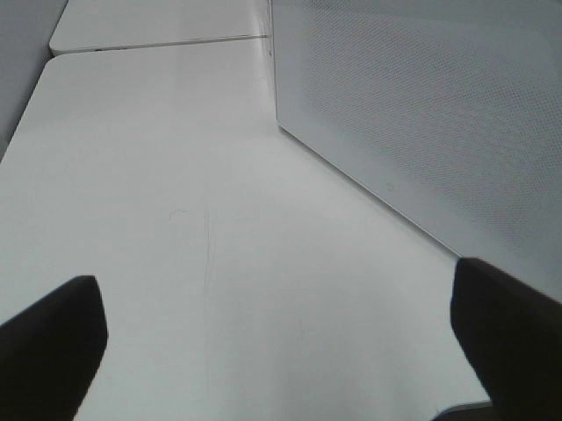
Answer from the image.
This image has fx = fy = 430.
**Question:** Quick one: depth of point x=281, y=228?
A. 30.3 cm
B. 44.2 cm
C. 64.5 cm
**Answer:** B. 44.2 cm

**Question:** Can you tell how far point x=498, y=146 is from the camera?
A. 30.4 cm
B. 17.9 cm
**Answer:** A. 30.4 cm

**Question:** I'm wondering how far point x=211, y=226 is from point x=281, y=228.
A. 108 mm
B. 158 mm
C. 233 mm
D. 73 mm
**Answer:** D. 73 mm

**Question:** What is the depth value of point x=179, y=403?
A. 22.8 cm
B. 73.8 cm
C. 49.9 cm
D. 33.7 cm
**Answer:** D. 33.7 cm

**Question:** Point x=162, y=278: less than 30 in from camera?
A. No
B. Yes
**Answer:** B. Yes

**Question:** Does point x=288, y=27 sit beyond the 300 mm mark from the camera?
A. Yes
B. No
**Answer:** A. Yes

